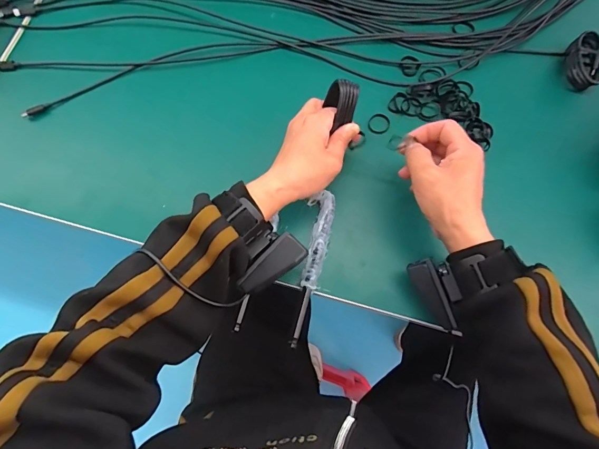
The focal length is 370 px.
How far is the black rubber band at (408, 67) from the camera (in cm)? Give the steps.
Opposite edges: (399, 65), (421, 65)
Actual size ≈ 2.9 cm
Size in pixels = 421 − 399 = 22 px
Depth = focal length × actual size ÷ size in pixels = 370 × 2.9 ÷ 22 = 48.8 cm
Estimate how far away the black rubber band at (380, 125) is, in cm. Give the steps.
Opposite edges: (367, 123), (390, 123)
Actual size ≈ 2.9 cm
Size in pixels = 390 − 367 = 23 px
Depth = focal length × actual size ÷ size in pixels = 370 × 2.9 ÷ 23 = 46.7 cm
